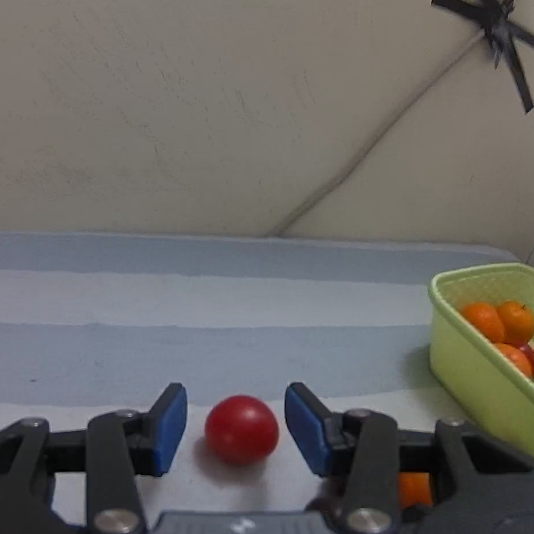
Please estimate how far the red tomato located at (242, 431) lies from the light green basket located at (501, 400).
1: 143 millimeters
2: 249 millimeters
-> 1
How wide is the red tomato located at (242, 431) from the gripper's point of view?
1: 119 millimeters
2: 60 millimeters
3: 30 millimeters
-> 3
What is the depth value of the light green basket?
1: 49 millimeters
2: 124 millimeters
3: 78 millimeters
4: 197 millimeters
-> 4
